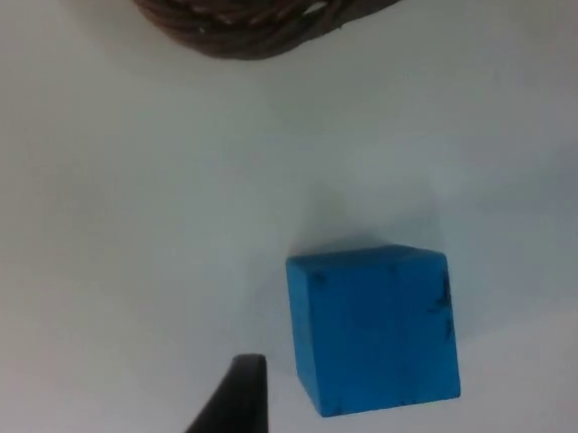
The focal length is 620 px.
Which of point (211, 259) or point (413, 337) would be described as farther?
point (211, 259)

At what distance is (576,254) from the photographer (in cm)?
26.4

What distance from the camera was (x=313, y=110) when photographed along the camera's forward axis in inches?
9.86

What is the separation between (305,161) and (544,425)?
149mm

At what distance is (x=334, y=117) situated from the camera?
0.825 ft

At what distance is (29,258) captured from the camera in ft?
0.770

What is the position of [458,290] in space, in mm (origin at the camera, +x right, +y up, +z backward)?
(70, -31, -256)

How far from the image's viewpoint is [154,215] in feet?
0.791

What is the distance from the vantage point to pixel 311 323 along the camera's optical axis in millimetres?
204

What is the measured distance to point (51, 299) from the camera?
235mm

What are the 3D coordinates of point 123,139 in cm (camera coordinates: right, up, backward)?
(-6.4, 3.0, -24.0)

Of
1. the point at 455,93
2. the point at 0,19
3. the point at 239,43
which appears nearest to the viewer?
the point at 239,43

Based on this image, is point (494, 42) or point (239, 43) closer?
point (239, 43)

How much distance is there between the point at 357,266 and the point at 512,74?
117 millimetres

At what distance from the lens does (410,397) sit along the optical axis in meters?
0.207

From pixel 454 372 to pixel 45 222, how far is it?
0.521ft

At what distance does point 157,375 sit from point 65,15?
0.143 m

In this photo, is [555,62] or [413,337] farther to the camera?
[555,62]

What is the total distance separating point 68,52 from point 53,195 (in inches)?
2.17

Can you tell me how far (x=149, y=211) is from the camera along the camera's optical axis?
0.241 metres

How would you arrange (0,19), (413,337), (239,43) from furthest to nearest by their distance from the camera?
(0,19), (413,337), (239,43)

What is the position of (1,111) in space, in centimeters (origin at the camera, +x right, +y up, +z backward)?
(-10.8, 4.0, -23.5)

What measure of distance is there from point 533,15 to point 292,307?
0.159 meters
